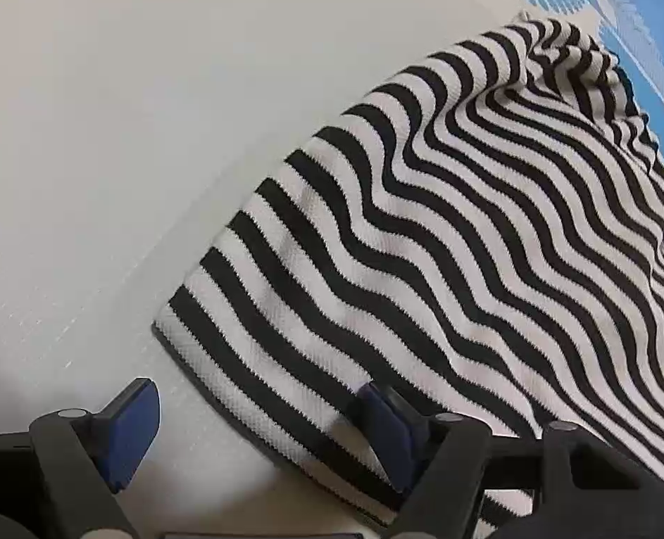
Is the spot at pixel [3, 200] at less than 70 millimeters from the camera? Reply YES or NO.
NO
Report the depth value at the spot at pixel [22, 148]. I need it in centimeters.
17.0
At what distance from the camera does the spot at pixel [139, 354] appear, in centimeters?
17.1
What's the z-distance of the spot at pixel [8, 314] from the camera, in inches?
6.1
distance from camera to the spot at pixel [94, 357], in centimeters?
16.4
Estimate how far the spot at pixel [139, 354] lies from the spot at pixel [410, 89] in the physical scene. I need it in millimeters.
141
